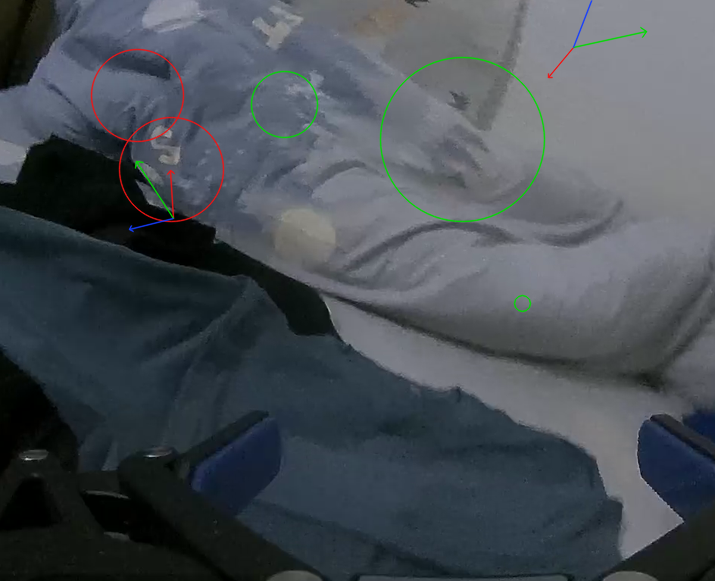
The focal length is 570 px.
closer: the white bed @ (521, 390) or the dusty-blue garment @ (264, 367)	the dusty-blue garment
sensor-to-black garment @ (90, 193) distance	410 mm
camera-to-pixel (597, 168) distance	1206 mm
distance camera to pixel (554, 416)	679 mm
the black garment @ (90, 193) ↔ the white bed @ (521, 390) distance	556 mm
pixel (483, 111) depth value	1195 mm
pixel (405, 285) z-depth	698 mm
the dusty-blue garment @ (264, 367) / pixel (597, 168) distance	1046 mm
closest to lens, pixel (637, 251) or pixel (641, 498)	pixel (641, 498)
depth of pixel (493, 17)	1121 mm
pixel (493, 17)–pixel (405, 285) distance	768 mm
